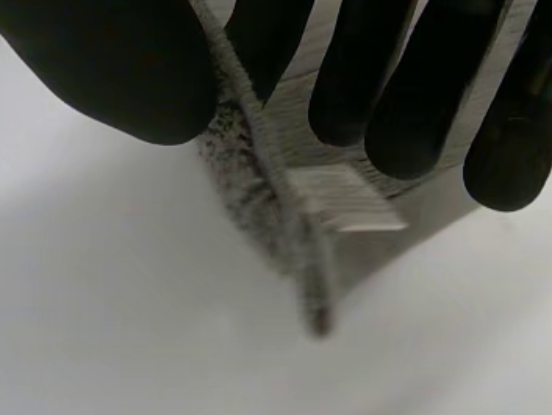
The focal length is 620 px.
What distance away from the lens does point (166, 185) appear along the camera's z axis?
21.7cm

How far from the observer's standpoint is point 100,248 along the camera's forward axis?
0.211 metres

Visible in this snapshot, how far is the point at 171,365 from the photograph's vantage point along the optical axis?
208 millimetres

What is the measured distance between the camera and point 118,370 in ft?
0.674

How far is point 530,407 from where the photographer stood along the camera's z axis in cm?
22.8

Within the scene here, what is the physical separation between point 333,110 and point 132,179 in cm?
9.8

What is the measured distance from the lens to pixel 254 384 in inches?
8.35

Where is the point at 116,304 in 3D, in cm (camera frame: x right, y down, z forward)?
(-5.2, 3.2, 20.8)

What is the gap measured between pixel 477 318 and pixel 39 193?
163 mm

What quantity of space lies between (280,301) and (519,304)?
9.4cm

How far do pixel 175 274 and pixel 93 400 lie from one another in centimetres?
4.7

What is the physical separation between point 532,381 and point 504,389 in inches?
0.50

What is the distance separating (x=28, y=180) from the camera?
210mm

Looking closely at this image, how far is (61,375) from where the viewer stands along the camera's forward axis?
20.2 cm

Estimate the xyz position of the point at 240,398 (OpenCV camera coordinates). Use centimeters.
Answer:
(-1.2, 6.4, 21.0)

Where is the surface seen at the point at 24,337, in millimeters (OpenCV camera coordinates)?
(-80, 41, 202)

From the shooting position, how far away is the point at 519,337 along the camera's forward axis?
0.232 meters
